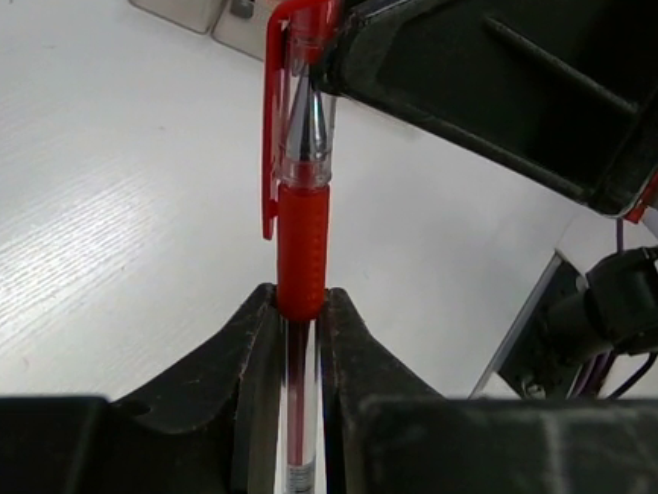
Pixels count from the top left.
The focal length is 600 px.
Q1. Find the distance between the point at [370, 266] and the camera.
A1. 537 millimeters

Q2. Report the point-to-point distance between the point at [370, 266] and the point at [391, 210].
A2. 74 millimeters

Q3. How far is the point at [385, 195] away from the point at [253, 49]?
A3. 191 millimeters

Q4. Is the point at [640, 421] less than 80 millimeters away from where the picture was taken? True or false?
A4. true

